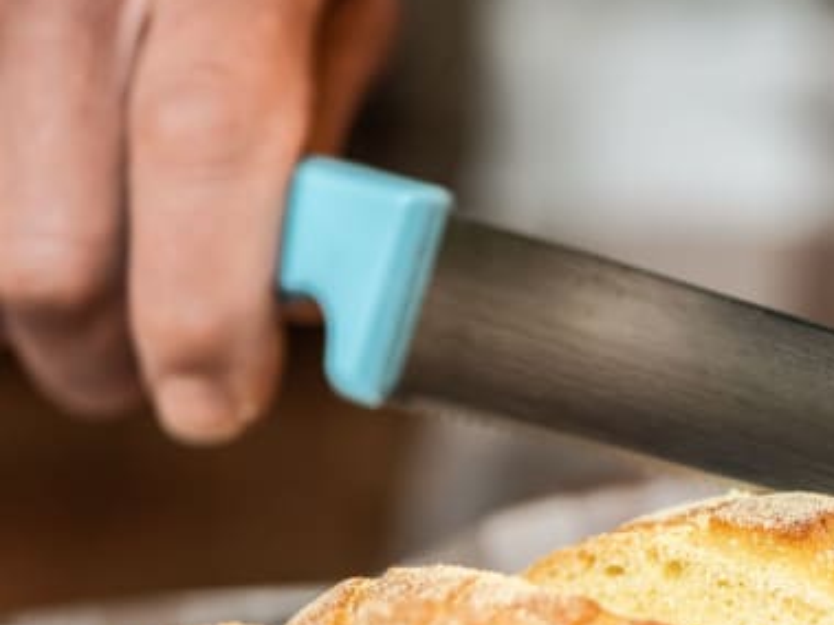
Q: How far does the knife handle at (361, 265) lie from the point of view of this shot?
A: Maybe 52.2 centimeters.
